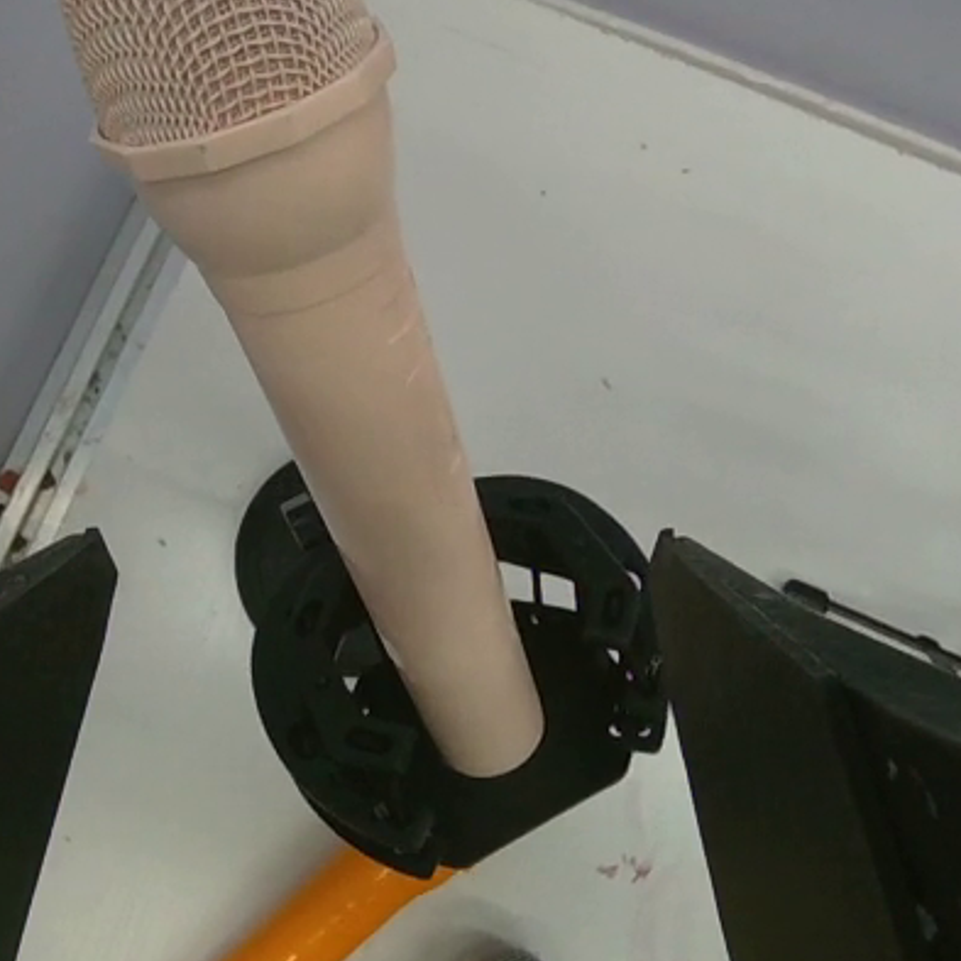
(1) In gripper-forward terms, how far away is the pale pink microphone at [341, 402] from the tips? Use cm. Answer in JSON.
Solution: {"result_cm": 3.4}
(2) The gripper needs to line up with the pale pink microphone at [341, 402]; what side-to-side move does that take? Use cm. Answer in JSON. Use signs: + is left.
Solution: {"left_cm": 0.8}
